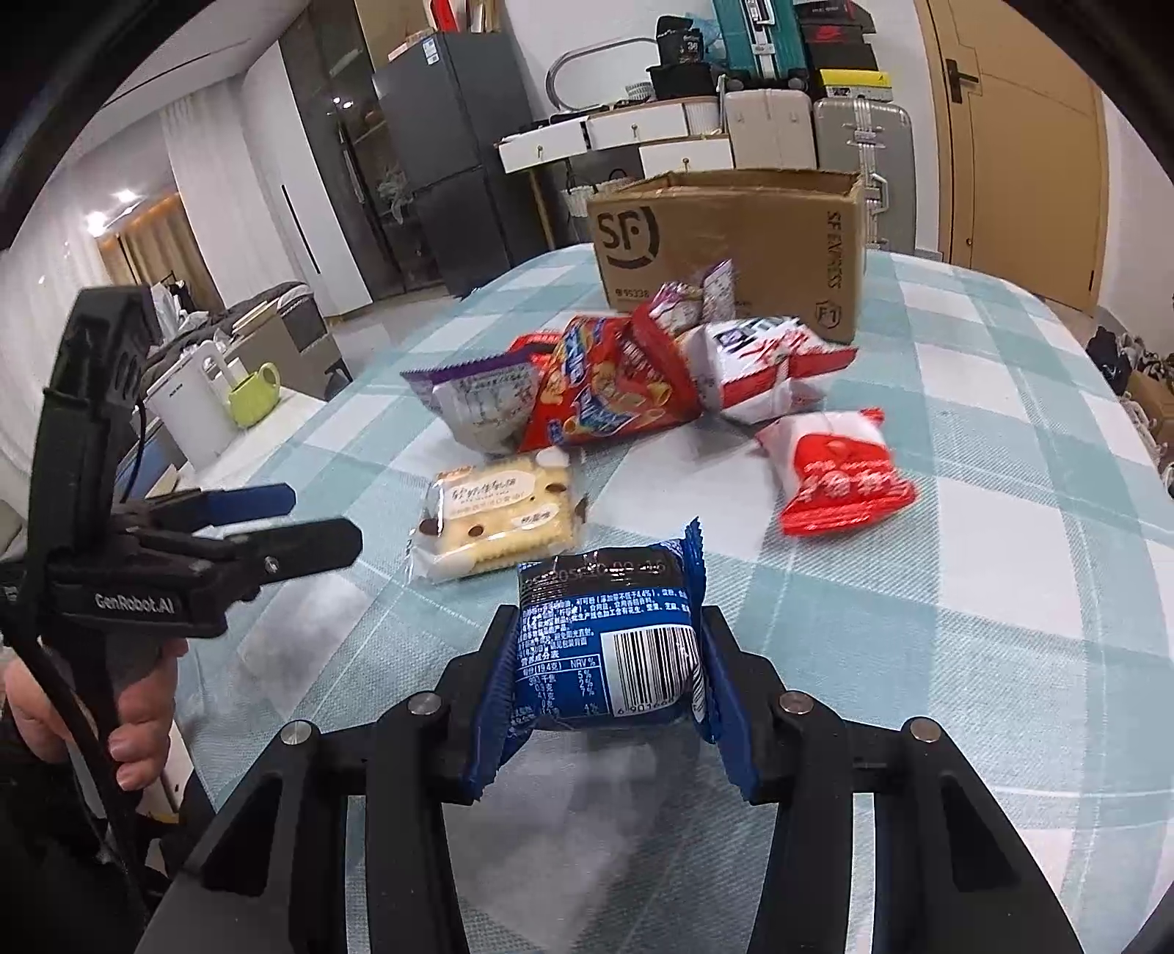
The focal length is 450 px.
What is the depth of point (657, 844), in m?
0.102
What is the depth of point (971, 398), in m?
0.199
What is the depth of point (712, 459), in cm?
20.6
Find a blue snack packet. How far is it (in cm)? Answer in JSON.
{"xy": [609, 647], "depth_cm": 9.2}
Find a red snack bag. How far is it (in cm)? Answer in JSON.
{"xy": [833, 465], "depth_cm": 15.3}
